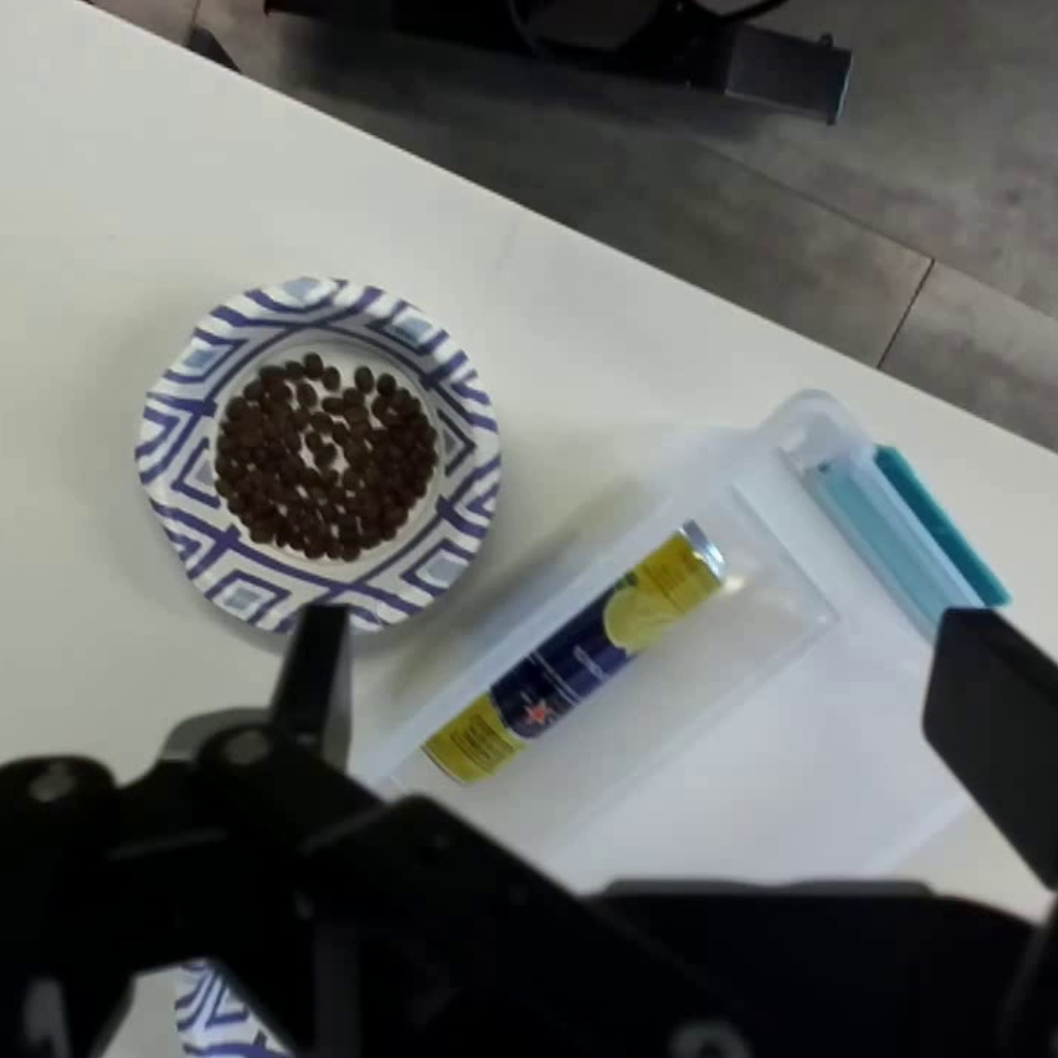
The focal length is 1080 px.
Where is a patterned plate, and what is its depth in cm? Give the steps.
Location: (344, 321)
Edge pixels: (242, 295), (404, 619)
Apparent span = √((404 − 242)² + (619 − 295)²) = 362 px
Actual span ≈ 14.9 cm
Depth = focal length × actual span ÷ apparent span = 1080 × 14.9 ÷ 362 = 44.5 cm
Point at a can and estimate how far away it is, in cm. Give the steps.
Location: (670, 582)
Edge pixels: (443, 770), (714, 547)
Apparent span = √((714 − 443)² + (770 − 547)²) = 351 px
Actual span ≈ 14.8 cm
Depth = focal length × actual span ÷ apparent span = 1080 × 14.8 ÷ 351 = 45.5 cm
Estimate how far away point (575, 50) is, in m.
1.06
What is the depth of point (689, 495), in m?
0.37
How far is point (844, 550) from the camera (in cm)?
49.6
